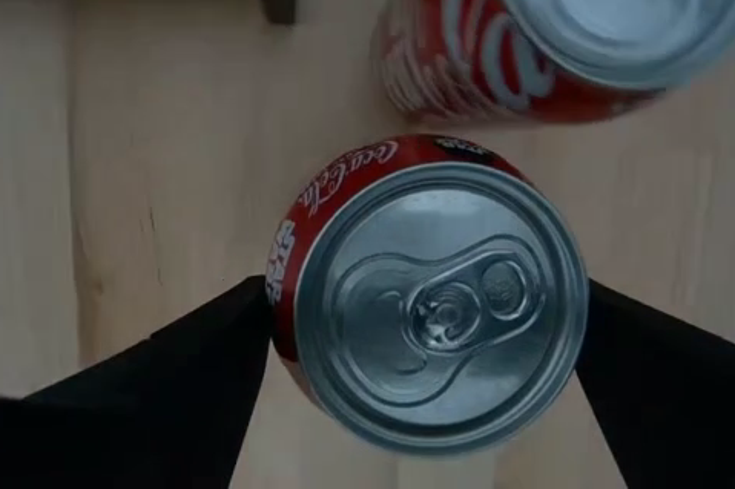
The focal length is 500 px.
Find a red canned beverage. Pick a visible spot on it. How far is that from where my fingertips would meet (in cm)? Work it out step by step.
Where the fingertips would meet: at (421, 304), depth: about 11.0 cm
Red canned beverage: at (427, 290), depth: about 9.2 cm
Ahead = object depth - fingertip depth = 9.2 - 11.0 = -1.8 cm
Right of the fingertips: about -0.1 cm
Down from the fingertips: about -0.6 cm
Distance = sqrt(ahead^2 + right^2 + down^2) = sqrt((-1.8)^2 + (-0.1)^2 + (-0.6)^2) = 1.9 cm
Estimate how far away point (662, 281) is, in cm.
23.9
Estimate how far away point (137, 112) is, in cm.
20.0
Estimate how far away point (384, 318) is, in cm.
9.2
